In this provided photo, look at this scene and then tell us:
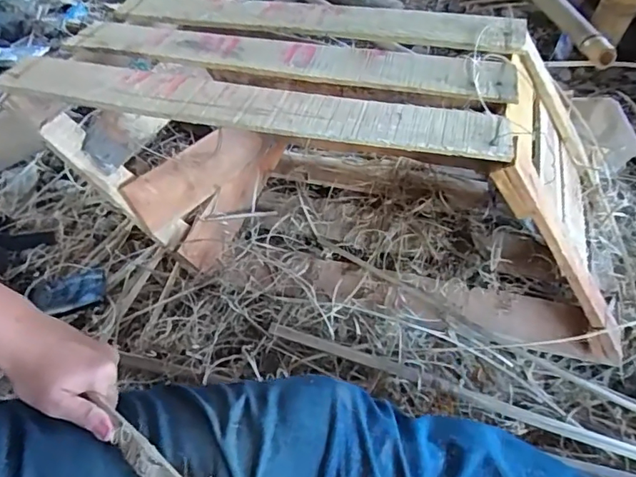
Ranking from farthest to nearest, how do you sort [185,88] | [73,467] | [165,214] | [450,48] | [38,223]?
[38,223]
[165,214]
[450,48]
[185,88]
[73,467]

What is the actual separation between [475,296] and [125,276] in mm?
529

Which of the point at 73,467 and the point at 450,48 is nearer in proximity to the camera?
the point at 73,467

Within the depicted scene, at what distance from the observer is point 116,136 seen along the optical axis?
2.264ft

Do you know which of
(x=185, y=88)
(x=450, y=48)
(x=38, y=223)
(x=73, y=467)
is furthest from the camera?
(x=38, y=223)

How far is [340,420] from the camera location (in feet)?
1.47

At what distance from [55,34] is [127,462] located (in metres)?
1.29

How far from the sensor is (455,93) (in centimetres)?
56.9

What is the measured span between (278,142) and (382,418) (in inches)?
21.39

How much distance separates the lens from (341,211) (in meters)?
0.83

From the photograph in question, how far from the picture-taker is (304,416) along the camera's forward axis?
437mm

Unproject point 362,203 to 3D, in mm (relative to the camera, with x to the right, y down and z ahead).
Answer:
(76, -63, 846)

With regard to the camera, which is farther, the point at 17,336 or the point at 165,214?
the point at 165,214

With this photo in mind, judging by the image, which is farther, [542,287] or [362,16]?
[542,287]

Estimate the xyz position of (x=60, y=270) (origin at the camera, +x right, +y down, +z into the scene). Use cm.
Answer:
(-39.7, 4.8, 77.0)

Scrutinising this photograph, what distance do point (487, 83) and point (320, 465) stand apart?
443mm

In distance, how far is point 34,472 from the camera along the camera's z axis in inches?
15.30

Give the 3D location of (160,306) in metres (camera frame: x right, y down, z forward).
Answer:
(-0.230, 0.097, 0.732)

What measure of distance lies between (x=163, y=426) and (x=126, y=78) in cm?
40.4

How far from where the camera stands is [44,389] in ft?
1.36

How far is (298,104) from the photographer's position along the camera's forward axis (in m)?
0.55

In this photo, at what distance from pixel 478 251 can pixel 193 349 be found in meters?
0.43

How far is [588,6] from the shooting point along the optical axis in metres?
1.28
